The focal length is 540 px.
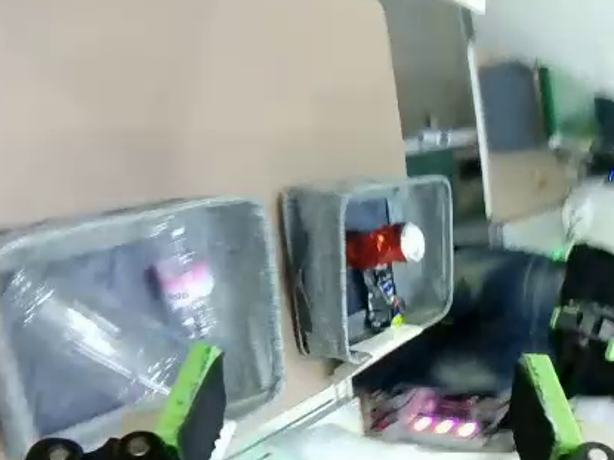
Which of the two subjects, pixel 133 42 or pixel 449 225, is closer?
pixel 133 42

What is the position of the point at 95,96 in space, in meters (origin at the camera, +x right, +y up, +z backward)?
(-0.212, 0.132, -0.496)

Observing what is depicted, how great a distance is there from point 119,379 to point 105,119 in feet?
0.845

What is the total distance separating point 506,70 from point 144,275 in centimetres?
148.6

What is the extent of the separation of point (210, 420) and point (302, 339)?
0.569 m

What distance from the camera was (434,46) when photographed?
9.250ft

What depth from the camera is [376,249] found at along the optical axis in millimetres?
716

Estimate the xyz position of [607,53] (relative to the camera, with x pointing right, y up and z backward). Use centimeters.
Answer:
(165.0, 98.0, -253.3)

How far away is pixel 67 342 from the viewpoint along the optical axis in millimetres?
456

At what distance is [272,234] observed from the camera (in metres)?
0.675

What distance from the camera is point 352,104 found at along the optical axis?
815 mm

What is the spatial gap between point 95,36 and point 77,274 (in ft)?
0.784

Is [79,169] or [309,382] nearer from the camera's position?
[79,169]

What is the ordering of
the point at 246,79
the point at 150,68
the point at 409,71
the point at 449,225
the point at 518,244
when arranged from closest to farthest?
1. the point at 150,68
2. the point at 246,79
3. the point at 449,225
4. the point at 518,244
5. the point at 409,71

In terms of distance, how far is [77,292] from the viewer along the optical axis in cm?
46.8

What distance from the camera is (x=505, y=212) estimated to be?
5.869 feet

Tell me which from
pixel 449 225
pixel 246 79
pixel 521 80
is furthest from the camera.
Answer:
pixel 521 80

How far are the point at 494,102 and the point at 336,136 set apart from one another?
1.105m

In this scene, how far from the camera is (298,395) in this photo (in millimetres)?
685

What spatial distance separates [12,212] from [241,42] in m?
0.357

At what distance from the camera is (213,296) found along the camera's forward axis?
1.891 ft

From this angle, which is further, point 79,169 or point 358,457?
point 358,457

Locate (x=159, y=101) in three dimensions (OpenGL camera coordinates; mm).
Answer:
(-160, 138, -553)
